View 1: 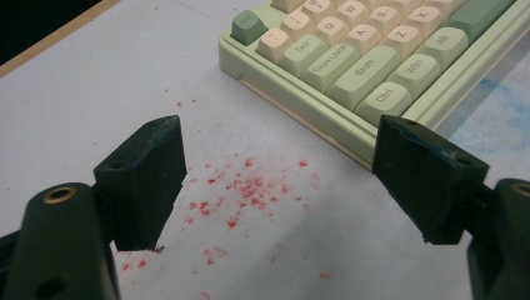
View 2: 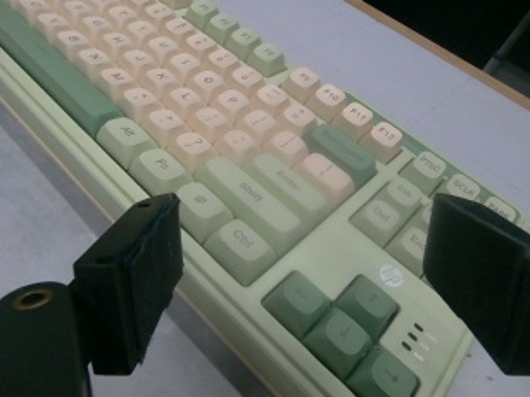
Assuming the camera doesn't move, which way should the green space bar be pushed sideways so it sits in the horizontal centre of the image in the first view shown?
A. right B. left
B
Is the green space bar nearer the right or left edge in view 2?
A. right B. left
B
